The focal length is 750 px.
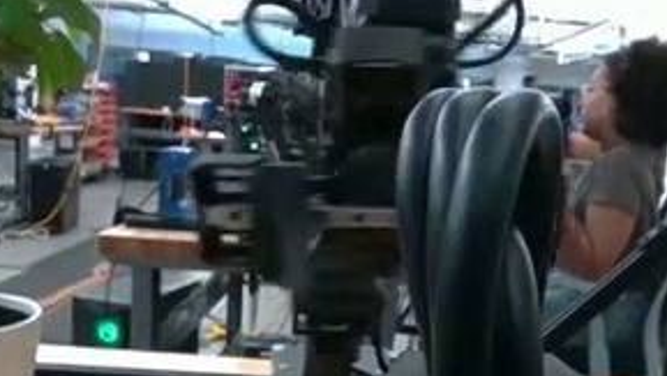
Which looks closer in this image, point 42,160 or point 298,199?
point 298,199

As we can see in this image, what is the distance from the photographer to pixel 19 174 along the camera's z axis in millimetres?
5997

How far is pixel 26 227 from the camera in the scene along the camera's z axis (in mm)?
6011

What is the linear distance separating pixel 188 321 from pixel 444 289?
2542mm

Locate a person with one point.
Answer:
(626,167)

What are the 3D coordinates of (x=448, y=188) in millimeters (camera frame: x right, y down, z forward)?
(13, 0, 86)

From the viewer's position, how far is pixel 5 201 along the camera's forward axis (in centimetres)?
599.2

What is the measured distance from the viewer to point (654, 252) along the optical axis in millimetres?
715

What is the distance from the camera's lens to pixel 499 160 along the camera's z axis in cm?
8.3

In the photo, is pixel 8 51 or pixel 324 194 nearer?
pixel 324 194

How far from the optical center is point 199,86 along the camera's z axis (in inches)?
220.51

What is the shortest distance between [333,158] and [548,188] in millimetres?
312

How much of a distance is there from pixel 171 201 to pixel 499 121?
2078 mm

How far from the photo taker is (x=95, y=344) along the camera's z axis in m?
2.649

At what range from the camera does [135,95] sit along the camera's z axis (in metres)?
5.770

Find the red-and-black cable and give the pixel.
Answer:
(474,282)

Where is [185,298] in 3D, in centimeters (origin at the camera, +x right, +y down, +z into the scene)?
(-47.6, 36.7, 251.0)

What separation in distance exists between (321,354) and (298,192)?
0.370 meters

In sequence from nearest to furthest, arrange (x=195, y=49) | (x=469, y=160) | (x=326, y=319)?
(x=469, y=160) < (x=326, y=319) < (x=195, y=49)
